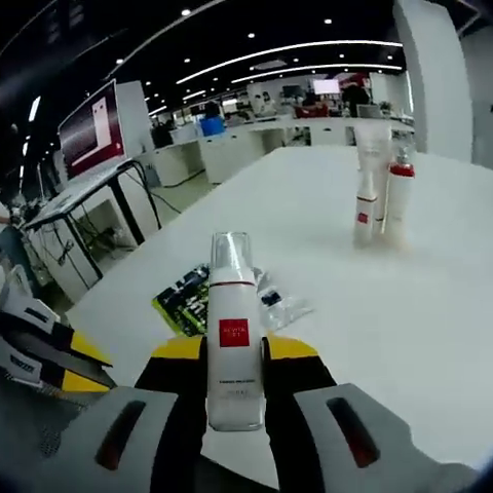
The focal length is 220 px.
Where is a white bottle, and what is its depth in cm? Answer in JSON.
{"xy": [234, 339], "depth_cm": 10.5}
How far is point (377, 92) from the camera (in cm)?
346.3
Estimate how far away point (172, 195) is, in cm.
332.5
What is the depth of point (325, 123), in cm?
210.1
